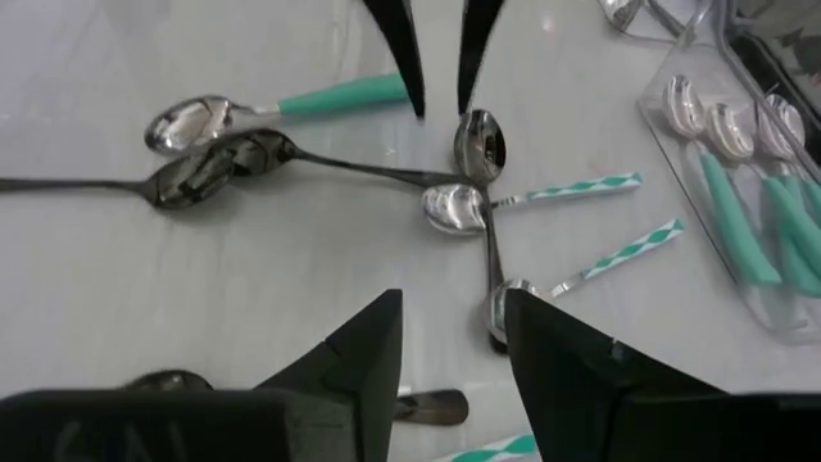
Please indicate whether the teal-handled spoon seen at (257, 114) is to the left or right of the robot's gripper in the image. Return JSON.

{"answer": "left"}

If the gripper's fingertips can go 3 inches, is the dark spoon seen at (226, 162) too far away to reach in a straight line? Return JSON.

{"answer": true}

